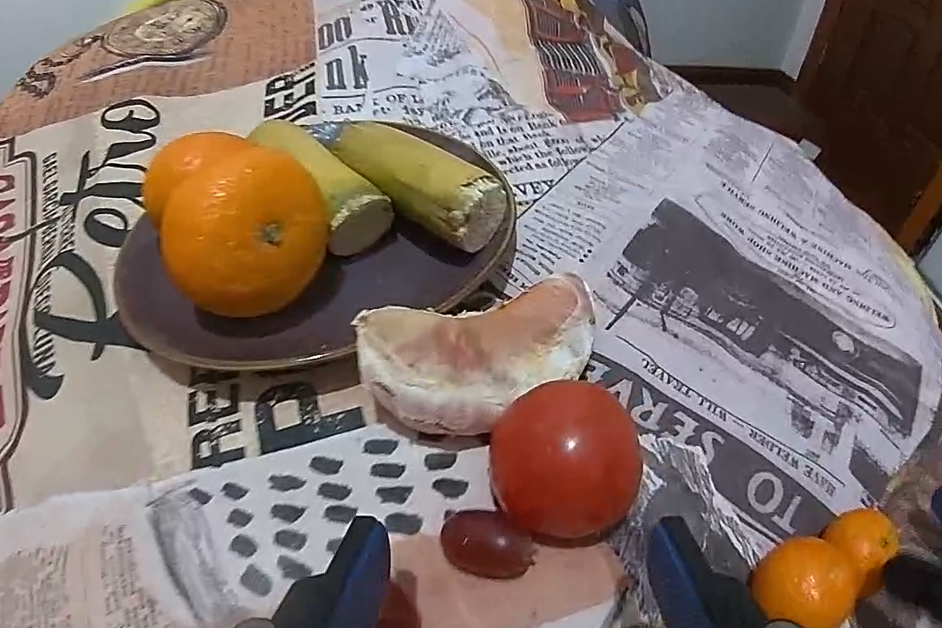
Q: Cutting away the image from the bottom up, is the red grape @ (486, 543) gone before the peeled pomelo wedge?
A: Yes.
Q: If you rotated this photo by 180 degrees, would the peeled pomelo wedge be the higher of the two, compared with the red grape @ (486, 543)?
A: No.
